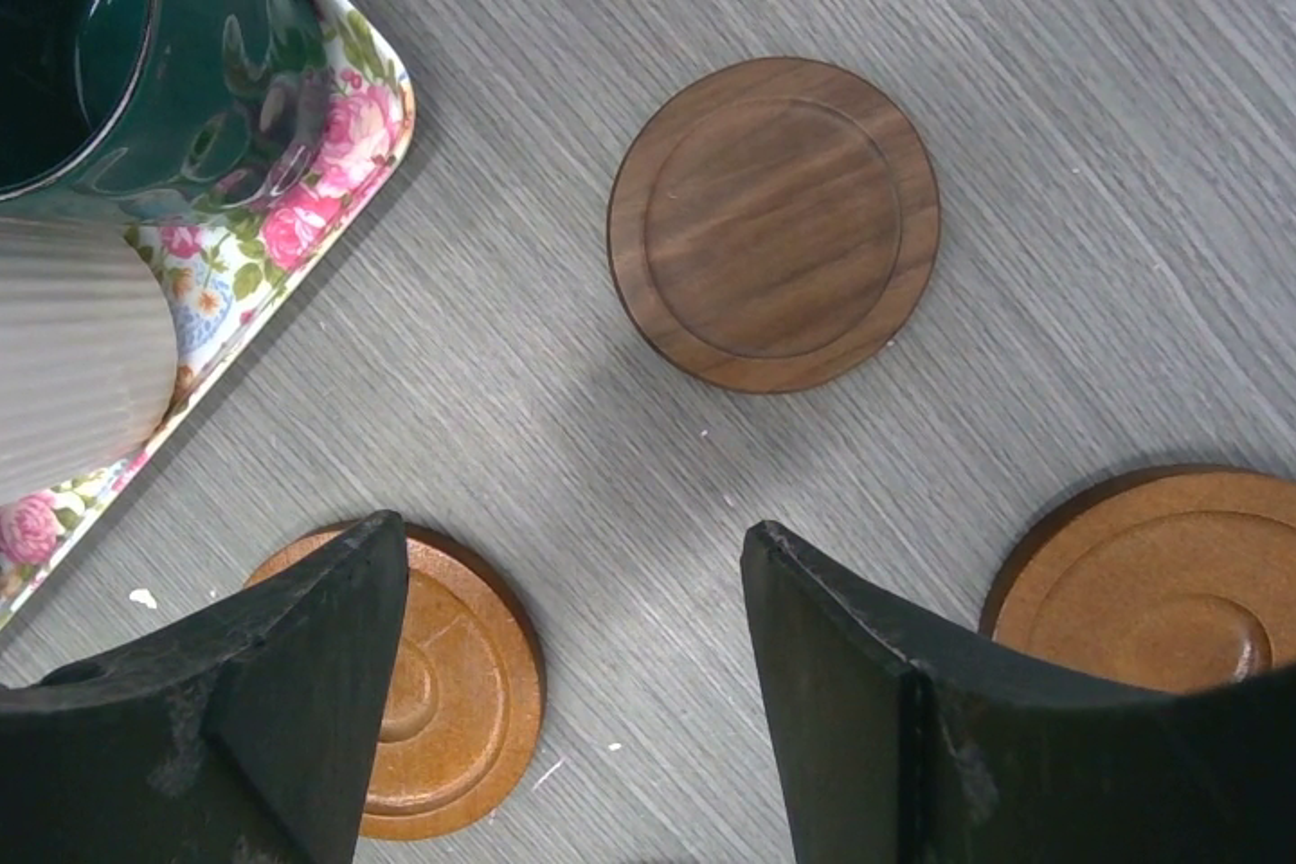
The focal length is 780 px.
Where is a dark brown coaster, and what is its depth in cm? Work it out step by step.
Location: (774, 220)
Edges: (774, 58), (774, 391)
Apparent span = 391 − 58 = 333 px
Physical span ≈ 8.9 cm
Distance = focal length × physical span / apparent span = 780 × 8.9 / 333 = 20.8 cm
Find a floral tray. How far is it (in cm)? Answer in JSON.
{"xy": [229, 265], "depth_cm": 24.0}
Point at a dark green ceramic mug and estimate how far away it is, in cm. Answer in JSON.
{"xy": [71, 108], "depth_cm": 21.9}
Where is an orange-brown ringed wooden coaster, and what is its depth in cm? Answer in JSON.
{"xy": [461, 719], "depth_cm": 25.0}
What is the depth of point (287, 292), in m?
0.23
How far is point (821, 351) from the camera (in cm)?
21.5
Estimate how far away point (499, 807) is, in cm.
26.4
